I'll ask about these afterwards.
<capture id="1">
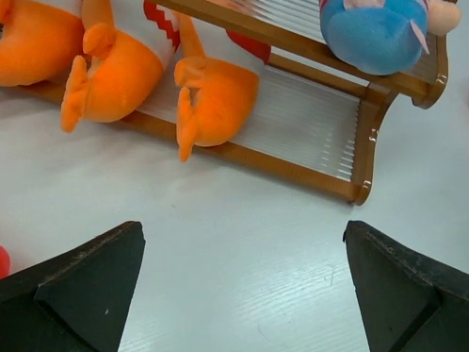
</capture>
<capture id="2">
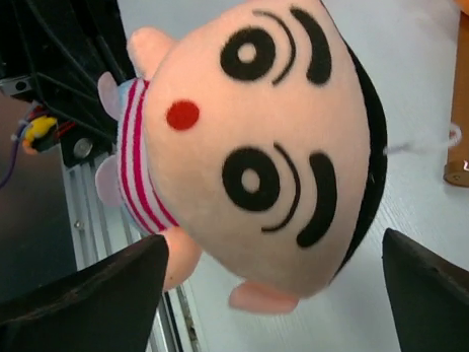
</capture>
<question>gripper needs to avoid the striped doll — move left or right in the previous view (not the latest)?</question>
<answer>left</answer>
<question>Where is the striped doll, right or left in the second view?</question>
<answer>left</answer>
